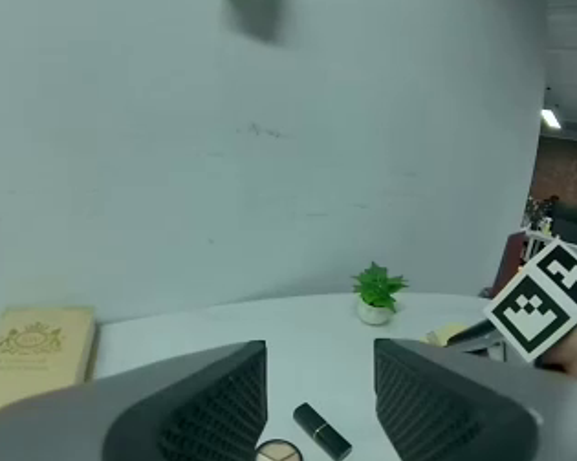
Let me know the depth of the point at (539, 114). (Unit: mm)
1242 millimetres
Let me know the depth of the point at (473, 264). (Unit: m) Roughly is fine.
1.14 metres
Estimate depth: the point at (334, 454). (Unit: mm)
243 millimetres
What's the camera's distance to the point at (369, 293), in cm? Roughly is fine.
46 centimetres
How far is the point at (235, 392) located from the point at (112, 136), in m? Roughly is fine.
0.39 metres
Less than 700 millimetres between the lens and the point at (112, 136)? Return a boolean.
True
